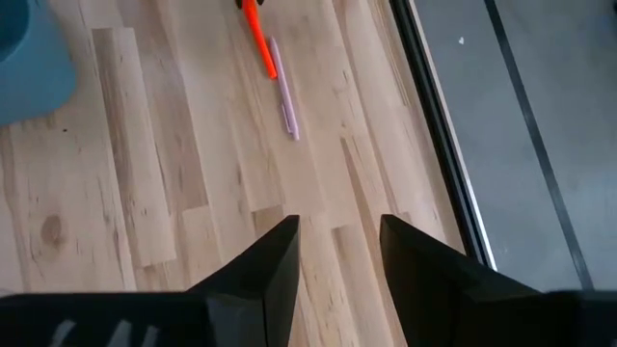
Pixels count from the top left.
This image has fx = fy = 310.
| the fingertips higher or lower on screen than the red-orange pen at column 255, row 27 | Lower. |
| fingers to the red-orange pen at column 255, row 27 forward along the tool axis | 35.9 cm. |
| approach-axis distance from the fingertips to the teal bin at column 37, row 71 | 18.9 cm. |
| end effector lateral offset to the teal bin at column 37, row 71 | 25.3 cm left. |
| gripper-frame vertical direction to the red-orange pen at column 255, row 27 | Up. |
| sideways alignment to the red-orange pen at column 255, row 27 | 8.8 cm left. |
